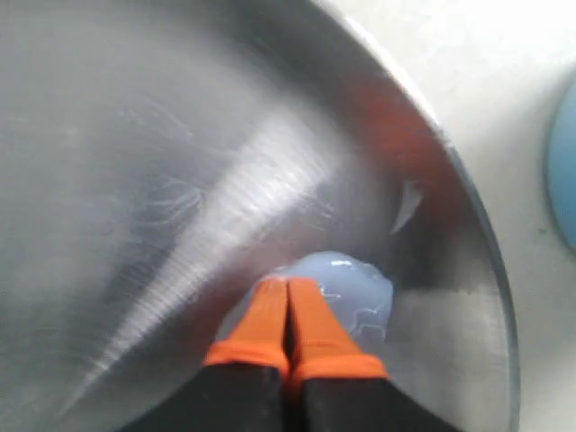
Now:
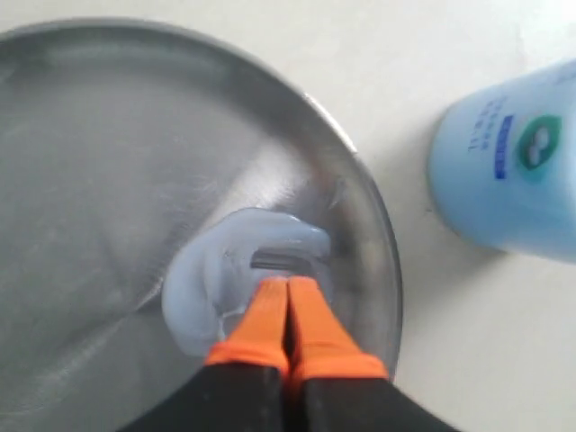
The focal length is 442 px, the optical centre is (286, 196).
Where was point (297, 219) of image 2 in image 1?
[337, 250]
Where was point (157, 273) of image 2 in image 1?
[89, 353]
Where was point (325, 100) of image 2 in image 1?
[387, 44]
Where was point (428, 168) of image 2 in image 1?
[549, 163]
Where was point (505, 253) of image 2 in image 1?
out of view
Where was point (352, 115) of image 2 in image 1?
[431, 72]
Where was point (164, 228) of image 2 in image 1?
[101, 273]
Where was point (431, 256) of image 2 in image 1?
[545, 303]
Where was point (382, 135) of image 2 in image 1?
[479, 107]
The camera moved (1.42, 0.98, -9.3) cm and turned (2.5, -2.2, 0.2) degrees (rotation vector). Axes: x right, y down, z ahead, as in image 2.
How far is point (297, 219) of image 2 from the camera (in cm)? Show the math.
In image 1: (337, 250)
Lens distortion: small
Corrected for the turn = (337, 250) rotated by (-2.5, 2.2, -0.2) degrees = (355, 270)
Shift in x = 355 - 297 = 58 px
Pixels from centre = 355 - 286 = 69 px
Depth = (focal length * move right - pixels from centre * move ahead) / shift = (442 * 1.42 - 69 * (-9.3)) / 58 = (627.64 - (-641.7)) / 58 = 1269.34 / 58 = 21.9 cm
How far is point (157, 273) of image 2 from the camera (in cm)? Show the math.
In image 1: (89, 353)
Lens distortion: small
Corrected for the turn = (89, 353) rotated by (-2.5, 2.2, -0.2) degrees = (107, 373)
Shift in y = 373 - 273 = 100 px
Pixels from centre = 373 - 196 = 177 px
Depth = (focal length * move down - pixels from centre * move ahead) / shift = (442 * 0.98 - 177 * (-9.3)) / 100 = (433.16 - (-1646.1)) / 100 = 2079.26 / 100 = 20.8 cm
